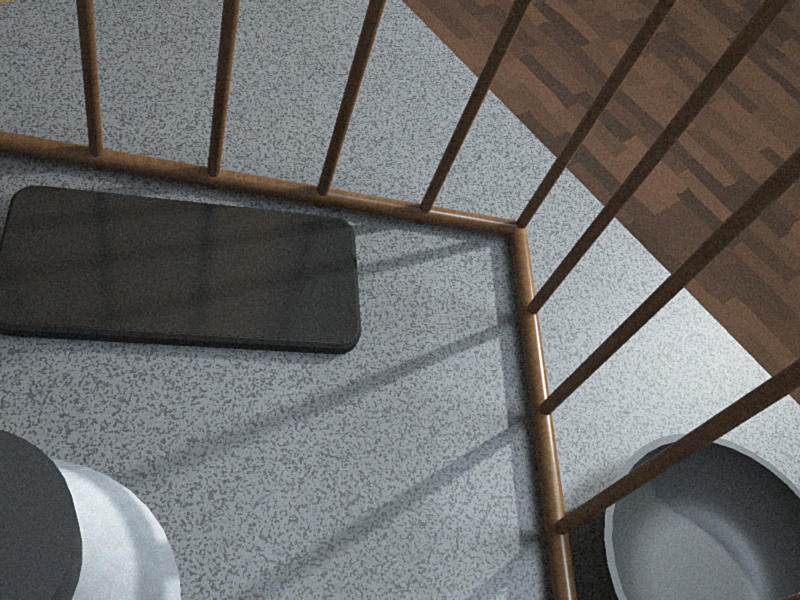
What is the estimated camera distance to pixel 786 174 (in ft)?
0.63

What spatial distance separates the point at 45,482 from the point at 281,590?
17.5 centimetres

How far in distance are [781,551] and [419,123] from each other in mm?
261

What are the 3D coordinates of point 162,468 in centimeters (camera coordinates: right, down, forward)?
(-8.4, 6.0, 26.6)

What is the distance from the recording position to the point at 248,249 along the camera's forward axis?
1.037 ft

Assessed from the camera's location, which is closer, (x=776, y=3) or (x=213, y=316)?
(x=776, y=3)

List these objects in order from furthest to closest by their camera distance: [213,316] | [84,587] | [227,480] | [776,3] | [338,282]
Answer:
1. [338,282]
2. [213,316]
3. [227,480]
4. [776,3]
5. [84,587]

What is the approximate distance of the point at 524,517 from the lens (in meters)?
0.29

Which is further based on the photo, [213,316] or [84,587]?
[213,316]

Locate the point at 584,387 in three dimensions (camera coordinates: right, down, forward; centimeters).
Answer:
(8.2, 3.9, 33.6)

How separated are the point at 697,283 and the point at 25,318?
1397 mm

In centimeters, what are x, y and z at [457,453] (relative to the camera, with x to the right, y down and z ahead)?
(2.3, 6.1, 30.1)

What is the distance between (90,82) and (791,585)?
33.7 centimetres

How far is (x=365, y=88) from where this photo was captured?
0.40 meters

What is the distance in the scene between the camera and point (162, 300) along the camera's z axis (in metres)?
0.29

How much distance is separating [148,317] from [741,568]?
25.6 cm

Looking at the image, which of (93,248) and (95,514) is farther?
(93,248)

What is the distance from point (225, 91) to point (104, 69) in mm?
104

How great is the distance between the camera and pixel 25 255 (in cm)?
28.7

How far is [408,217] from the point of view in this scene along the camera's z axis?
0.35 m

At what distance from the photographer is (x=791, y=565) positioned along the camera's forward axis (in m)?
0.30

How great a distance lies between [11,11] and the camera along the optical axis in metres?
0.36

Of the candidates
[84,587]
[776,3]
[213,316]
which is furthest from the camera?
[213,316]
